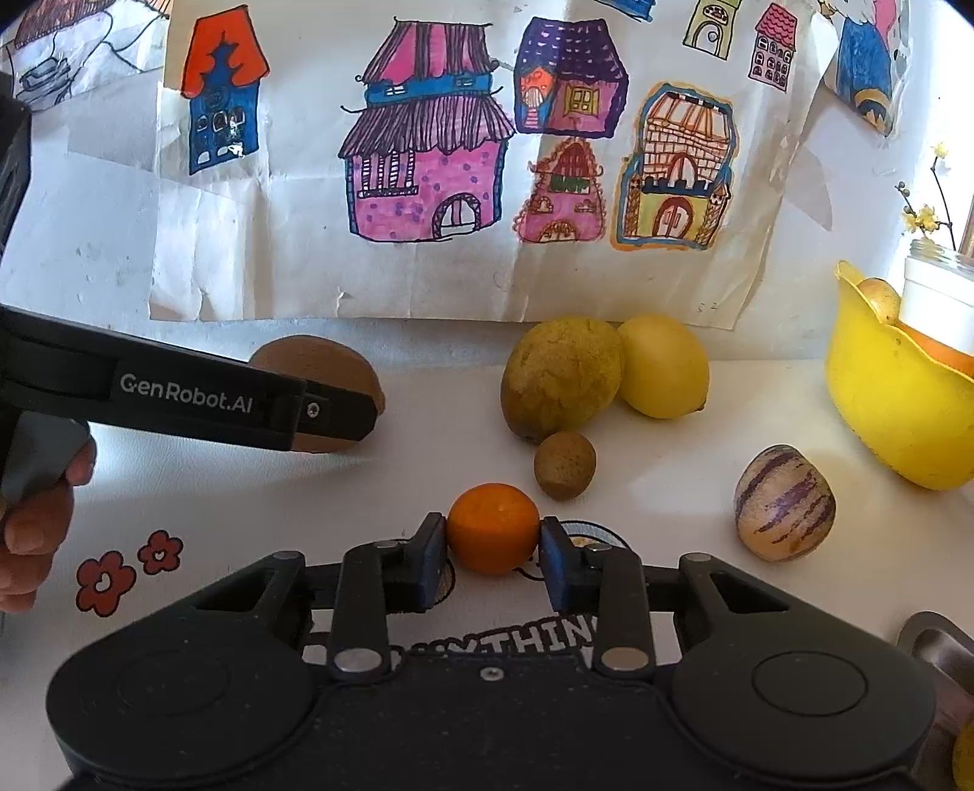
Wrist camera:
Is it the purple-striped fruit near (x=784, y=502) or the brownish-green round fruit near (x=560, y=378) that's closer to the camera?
purple-striped fruit
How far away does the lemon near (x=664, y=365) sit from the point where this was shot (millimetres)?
218
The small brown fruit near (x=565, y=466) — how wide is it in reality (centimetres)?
2.8
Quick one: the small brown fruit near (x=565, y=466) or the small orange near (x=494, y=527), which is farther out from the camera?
small brown fruit
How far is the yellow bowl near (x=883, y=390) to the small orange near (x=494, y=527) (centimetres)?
26.8
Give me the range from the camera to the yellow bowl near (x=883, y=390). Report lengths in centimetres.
21.1
